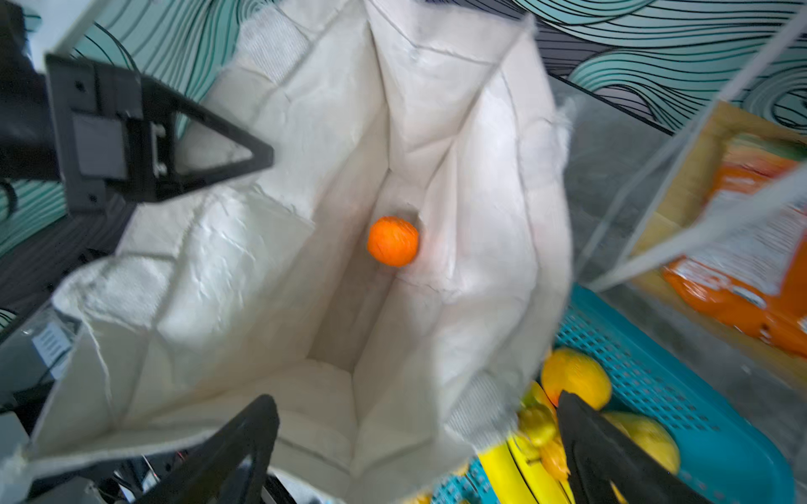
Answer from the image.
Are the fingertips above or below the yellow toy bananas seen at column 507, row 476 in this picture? In the picture, the fingertips are above the yellow toy bananas seen at column 507, row 476.
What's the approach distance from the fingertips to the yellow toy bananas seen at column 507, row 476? Still 0.098 m.
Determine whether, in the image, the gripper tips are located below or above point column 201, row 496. In the image, the gripper tips are above point column 201, row 496.
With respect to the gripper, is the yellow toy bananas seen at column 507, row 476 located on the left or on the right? The answer is right.
